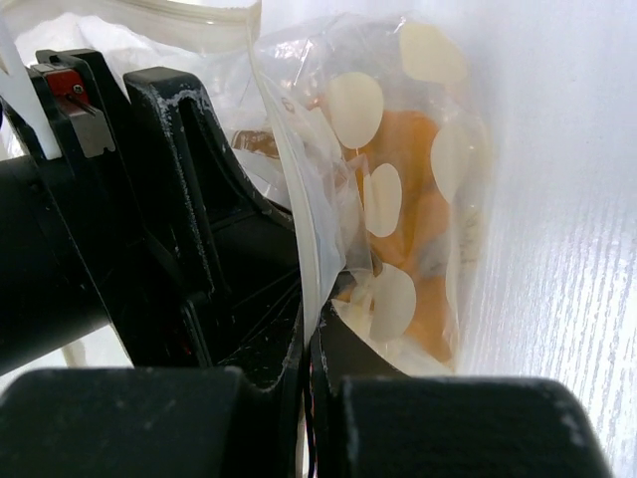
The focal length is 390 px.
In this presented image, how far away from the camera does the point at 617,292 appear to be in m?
0.15

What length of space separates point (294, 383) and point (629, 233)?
0.505 feet

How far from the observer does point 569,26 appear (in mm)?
161

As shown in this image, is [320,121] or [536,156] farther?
[320,121]

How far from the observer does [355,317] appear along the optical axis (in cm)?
18.9

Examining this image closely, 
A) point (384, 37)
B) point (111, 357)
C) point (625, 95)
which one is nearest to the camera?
point (625, 95)

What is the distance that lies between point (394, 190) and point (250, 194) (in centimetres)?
9.2

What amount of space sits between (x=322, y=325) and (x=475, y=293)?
0.10 metres

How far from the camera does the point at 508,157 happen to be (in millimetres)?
170

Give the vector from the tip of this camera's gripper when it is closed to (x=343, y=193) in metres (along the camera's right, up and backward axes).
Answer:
(0.016, 0.044, -0.044)

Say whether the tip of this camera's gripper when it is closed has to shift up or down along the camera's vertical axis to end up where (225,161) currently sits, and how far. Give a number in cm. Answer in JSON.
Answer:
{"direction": "up", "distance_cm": 4.2}

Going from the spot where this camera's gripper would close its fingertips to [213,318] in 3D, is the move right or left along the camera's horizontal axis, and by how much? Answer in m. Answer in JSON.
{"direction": "left", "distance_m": 0.026}

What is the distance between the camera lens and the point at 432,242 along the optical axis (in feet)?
0.58

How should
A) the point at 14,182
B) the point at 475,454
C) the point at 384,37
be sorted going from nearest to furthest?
the point at 475,454 → the point at 14,182 → the point at 384,37

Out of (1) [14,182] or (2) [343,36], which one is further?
(2) [343,36]

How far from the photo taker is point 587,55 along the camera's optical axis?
0.16 meters

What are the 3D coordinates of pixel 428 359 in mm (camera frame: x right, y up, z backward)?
(51, -54, -180)

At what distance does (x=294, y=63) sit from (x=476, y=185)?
4.67 inches

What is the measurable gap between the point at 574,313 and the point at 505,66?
110 millimetres

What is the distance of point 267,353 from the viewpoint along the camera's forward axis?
0.09m

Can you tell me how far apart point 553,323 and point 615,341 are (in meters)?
0.02

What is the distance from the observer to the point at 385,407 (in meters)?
0.03

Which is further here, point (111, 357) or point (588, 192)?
point (111, 357)

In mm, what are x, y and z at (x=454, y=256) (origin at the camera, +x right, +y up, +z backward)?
(61, -6, -174)

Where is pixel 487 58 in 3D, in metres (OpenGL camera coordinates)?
(0.076, 0.083, -0.174)

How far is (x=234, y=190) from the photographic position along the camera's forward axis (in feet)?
0.36

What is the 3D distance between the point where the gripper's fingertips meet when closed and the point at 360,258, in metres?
0.04
